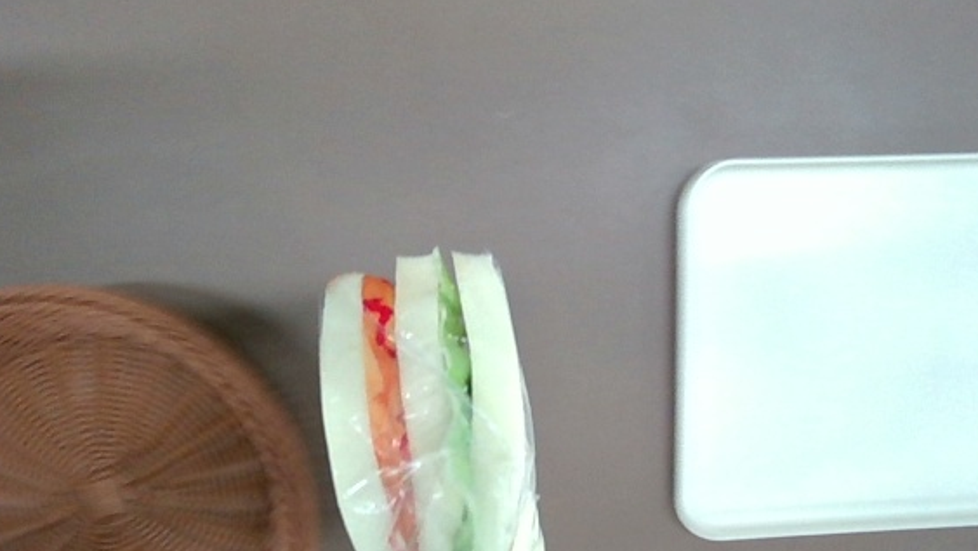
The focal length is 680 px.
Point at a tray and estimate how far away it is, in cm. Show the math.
Position in the image: (879, 343)
Endpoints: (880, 157), (880, 531)
Size in pixels = 531 − 157 = 374 px
True size ≈ 27.1 cm
Depth = focal length × true size / size in pixels = 680 × 27.1 / 374 = 49.3 cm
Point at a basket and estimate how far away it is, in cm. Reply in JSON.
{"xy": [124, 496], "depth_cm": 46.0}
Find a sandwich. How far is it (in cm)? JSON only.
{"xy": [431, 444], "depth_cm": 14.8}
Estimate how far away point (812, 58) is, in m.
0.436
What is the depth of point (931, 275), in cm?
46.7
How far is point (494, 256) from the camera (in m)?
0.453
